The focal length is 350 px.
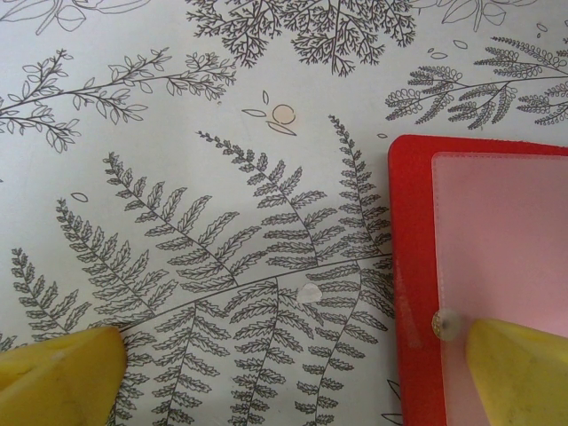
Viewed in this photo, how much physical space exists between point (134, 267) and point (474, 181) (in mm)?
105

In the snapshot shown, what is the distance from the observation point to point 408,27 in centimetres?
12.6

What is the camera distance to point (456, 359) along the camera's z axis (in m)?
0.10

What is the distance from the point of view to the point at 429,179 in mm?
104

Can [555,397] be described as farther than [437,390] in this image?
No

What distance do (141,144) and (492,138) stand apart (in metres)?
0.12

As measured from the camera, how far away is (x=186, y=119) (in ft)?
0.36

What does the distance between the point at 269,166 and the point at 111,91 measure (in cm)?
5.7

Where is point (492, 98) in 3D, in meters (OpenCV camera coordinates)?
(0.073, -0.041, 0.122)

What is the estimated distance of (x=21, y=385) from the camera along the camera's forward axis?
0.06 meters

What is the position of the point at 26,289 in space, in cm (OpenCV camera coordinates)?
(-7.4, 2.2, 9.7)

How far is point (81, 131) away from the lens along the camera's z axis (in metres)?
0.11

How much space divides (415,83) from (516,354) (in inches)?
3.53

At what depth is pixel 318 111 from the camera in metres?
0.12

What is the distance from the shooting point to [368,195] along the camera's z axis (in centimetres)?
11.1

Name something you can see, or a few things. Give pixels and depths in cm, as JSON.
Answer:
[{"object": "pale pocket", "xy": [506, 231], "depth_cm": 10.5}]

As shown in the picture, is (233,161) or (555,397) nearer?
(555,397)
